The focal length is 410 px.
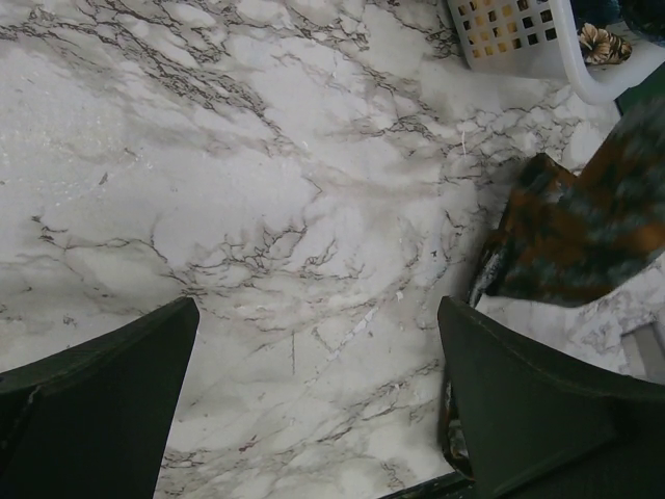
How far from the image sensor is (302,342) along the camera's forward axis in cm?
28.4

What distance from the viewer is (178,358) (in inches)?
5.20

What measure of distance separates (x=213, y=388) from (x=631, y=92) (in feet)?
1.615

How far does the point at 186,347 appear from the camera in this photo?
0.140 meters

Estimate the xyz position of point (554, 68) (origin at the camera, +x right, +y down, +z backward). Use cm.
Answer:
(13.2, -11.3, -24.4)

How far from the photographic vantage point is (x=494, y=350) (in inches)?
3.91

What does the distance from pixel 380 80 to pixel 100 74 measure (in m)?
0.175

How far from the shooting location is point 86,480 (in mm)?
84

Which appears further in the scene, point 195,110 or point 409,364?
point 409,364

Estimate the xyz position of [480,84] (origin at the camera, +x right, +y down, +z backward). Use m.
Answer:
(0.120, -0.141, -0.336)

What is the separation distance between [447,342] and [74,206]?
190 mm

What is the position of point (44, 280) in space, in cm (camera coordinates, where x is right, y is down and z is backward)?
(-14.6, 1.3, -20.2)

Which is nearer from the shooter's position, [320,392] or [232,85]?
[232,85]

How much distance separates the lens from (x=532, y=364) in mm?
85

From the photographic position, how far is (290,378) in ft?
0.927

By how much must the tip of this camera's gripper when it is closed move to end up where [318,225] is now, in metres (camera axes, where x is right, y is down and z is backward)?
(-0.005, -0.039, -0.128)

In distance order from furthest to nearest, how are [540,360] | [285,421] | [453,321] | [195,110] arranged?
[285,421] → [195,110] → [453,321] → [540,360]

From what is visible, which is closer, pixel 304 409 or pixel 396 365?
pixel 304 409

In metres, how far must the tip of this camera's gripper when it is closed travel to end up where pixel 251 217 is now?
0.120

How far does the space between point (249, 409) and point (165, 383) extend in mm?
162

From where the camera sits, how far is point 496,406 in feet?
0.324

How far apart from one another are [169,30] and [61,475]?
8.48 inches

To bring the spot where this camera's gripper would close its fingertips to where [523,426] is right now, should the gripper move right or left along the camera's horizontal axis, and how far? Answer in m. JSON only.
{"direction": "right", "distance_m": 0.046}

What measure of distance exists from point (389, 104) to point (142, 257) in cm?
19.4

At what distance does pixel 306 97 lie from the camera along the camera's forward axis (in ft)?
0.852

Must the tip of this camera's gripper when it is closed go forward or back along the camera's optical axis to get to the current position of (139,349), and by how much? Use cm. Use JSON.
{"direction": "back", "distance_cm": 4.3}

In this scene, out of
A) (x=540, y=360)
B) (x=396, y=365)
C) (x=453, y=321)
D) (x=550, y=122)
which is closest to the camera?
(x=540, y=360)
